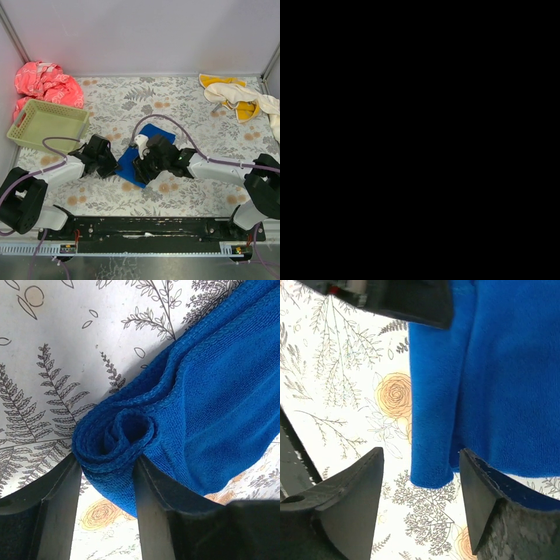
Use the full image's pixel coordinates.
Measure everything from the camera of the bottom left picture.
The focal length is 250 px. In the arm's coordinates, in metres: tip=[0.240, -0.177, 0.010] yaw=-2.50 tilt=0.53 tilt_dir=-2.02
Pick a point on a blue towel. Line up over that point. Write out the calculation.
Blue towel: pixel (224, 379)
Where the gripper would land: (106, 455)
Gap right in the image ≈ 0.086 m
Gap up in the image ≈ 0.031 m
Image right, in the arm's axes = (cos(yaw), sin(yaw)) = (cos(-2.50), sin(-2.50)) = (-0.801, -0.598)
Image up, in the arm's axes = (-sin(yaw), cos(yaw)) = (0.598, -0.801)
Move = gap right × image right + gap up × image up = 0.086 × (-0.801, -0.598) + 0.031 × (0.598, -0.801) = (-0.050, -0.076) m
Target = tip + move = (0.240, -0.177) + (-0.050, -0.076) = (0.190, -0.253) m
Distance to move = √((-0.050)² + (-0.076)²) = 0.091 m
Lined up before moving (within 0.02 m)? 0.091 ≥ 0.02, so no
